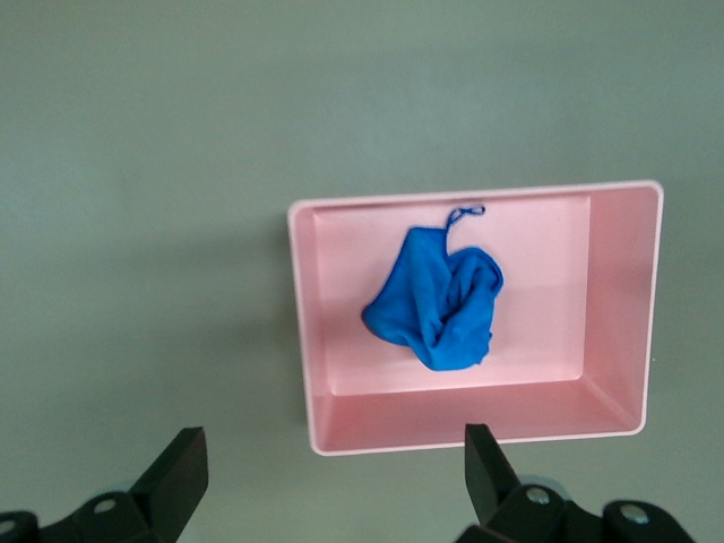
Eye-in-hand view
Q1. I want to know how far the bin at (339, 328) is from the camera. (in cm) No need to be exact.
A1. 50 centimetres from the camera.

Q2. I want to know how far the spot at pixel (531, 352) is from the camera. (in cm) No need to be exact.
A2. 51 centimetres from the camera.

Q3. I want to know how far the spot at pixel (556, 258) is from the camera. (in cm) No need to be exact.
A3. 48 centimetres from the camera.

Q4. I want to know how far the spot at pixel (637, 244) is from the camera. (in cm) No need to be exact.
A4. 40 centimetres from the camera.

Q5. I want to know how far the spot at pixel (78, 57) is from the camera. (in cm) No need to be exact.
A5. 43 centimetres from the camera.

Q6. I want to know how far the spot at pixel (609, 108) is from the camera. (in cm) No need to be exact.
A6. 45 centimetres from the camera.

